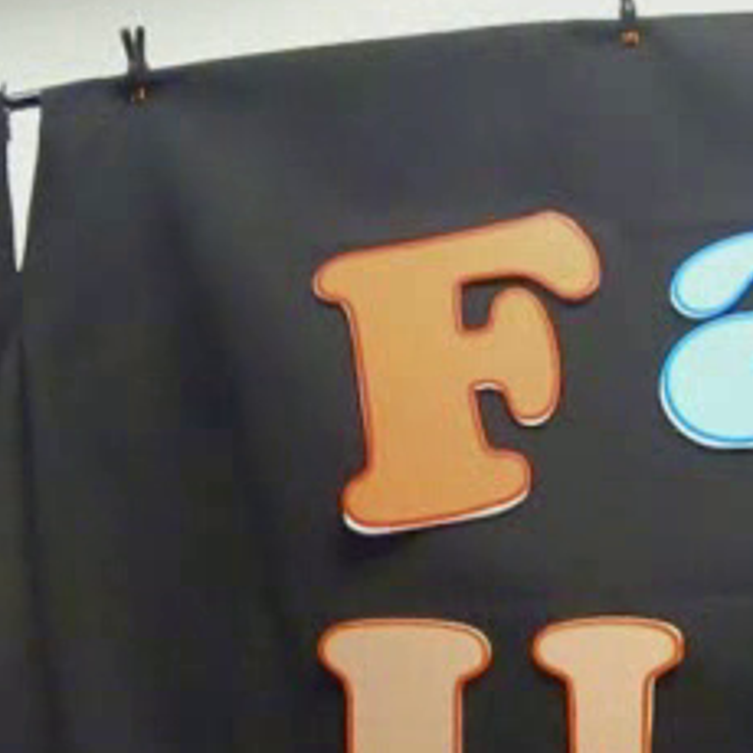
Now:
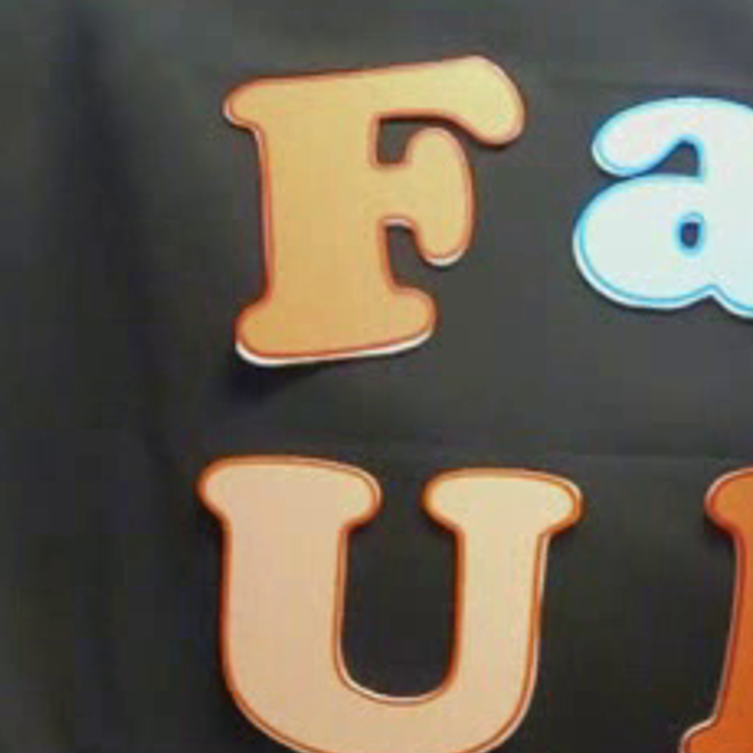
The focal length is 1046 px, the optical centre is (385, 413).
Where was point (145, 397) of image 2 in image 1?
[262, 570]
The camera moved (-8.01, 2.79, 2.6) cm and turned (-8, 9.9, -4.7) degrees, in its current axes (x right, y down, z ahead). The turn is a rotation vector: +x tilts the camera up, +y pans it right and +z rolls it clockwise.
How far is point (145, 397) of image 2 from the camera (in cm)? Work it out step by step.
In image 1: (262, 570)
Lens distortion: too large to triangulate
Depth by eye ~ 100.1 cm
